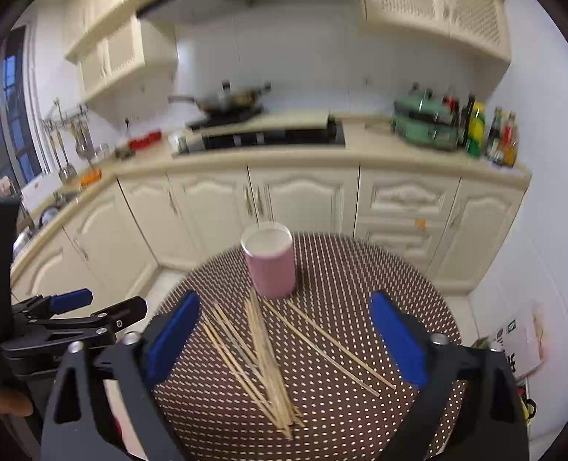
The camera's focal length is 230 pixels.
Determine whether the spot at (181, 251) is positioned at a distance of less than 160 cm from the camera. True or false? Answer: True
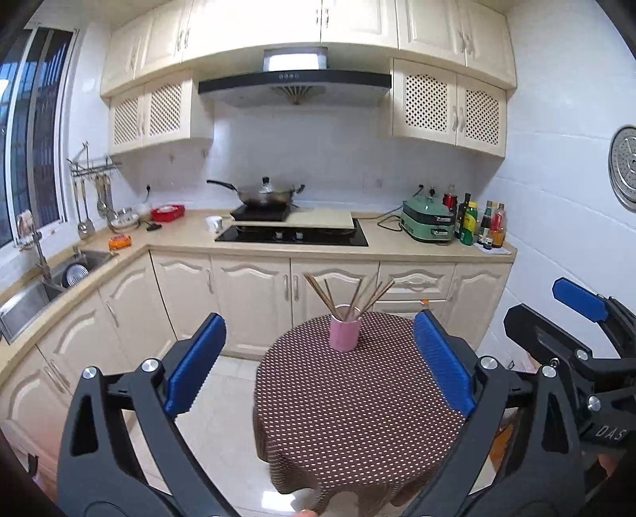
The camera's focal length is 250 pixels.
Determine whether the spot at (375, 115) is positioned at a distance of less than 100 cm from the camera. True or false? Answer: False
